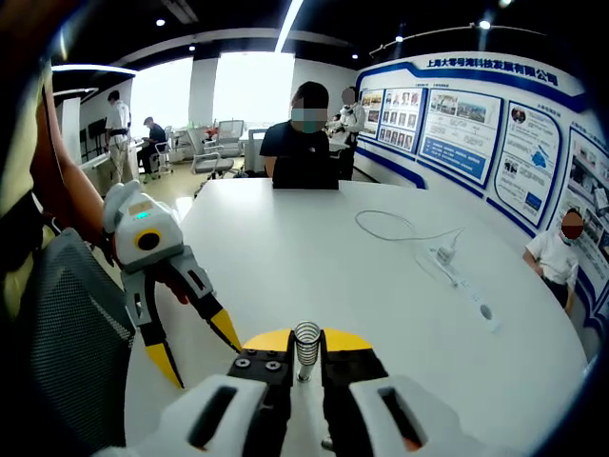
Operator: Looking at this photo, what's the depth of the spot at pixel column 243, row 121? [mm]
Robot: 2885 mm
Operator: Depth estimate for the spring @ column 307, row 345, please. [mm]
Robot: 110 mm
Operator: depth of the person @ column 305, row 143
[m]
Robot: 0.98 m
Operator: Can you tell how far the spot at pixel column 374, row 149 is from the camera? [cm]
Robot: 352 cm
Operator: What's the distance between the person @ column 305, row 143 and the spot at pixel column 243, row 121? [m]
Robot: 2.63 m
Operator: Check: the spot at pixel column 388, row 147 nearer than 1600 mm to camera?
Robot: nope
